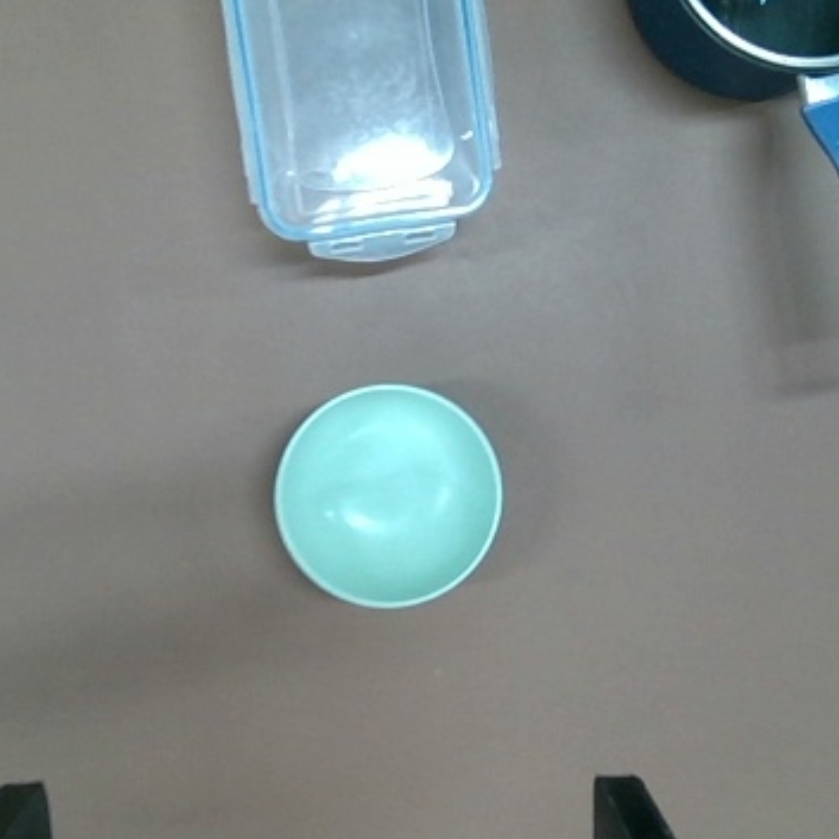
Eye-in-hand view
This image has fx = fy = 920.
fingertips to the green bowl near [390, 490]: 42.9 cm
